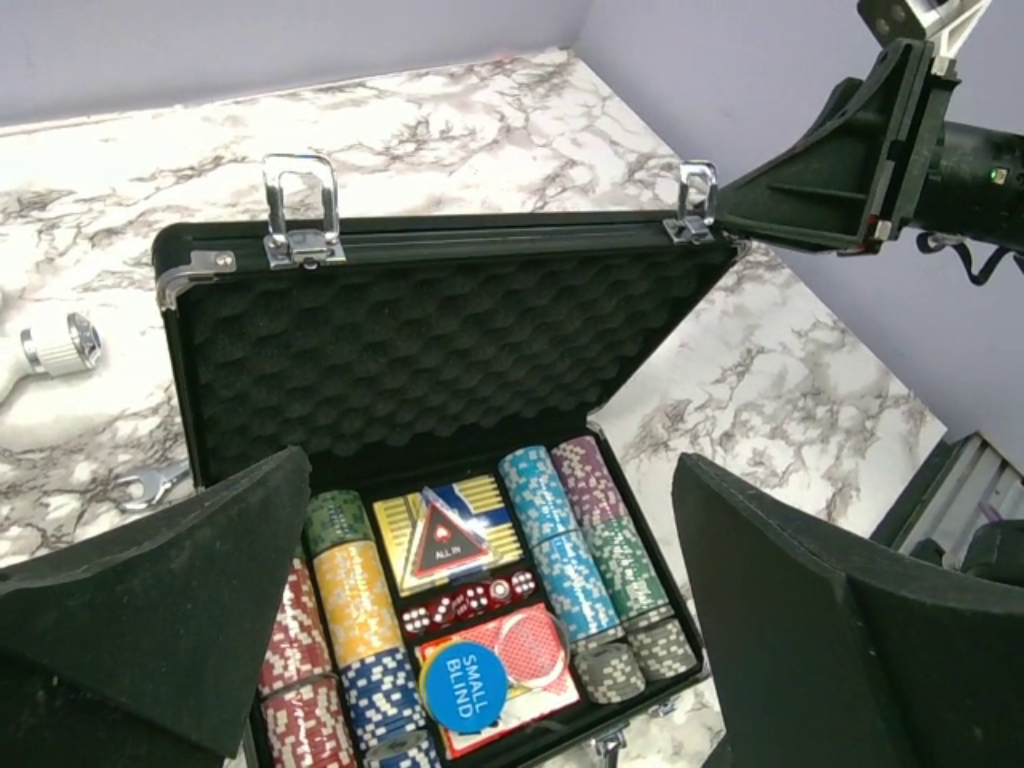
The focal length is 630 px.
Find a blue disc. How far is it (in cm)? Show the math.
Position in the image: (464, 685)
Opposite edges: (421, 688), (508, 688)
Size in pixels = 508 − 421 = 87 px
True size ≈ 5.2 cm
Distance = focal length × true size ÷ size in pixels = 630 × 5.2 ÷ 87 = 37.7 cm
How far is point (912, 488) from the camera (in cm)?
65.7
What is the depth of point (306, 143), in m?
0.62
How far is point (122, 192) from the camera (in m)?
0.51
